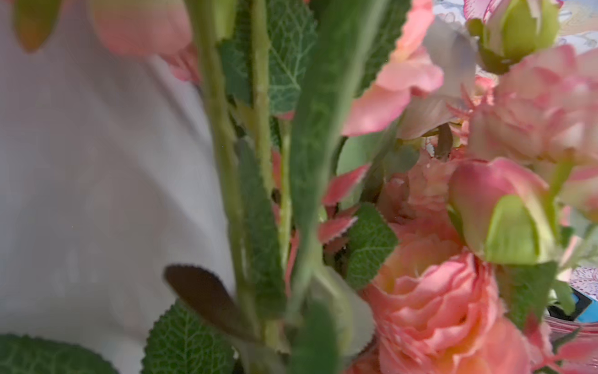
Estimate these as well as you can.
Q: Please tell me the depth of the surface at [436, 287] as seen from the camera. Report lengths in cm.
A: 10.7
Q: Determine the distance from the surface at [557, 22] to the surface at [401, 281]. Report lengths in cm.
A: 12.0
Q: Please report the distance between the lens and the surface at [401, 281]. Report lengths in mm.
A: 111
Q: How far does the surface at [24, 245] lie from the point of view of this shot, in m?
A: 0.076
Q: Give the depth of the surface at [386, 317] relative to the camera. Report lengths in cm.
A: 10.8
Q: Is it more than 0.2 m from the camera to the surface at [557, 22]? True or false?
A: false
